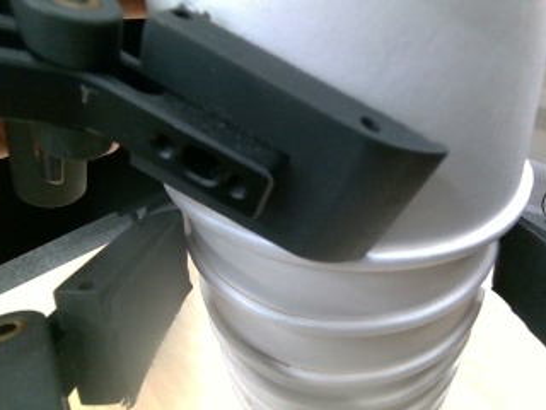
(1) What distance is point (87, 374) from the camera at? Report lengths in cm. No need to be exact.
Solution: 7 centimetres
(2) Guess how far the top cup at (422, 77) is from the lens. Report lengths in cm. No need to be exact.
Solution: 5 centimetres
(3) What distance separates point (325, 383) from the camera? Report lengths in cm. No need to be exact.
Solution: 8 centimetres
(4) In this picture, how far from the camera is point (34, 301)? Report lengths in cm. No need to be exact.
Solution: 46 centimetres
